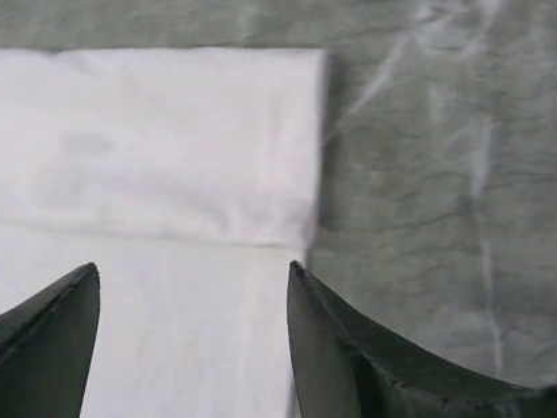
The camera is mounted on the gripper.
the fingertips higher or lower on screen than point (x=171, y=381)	Higher
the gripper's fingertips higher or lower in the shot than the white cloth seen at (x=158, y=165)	Lower
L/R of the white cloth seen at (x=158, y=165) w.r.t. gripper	Left
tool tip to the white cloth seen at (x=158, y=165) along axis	4 inches
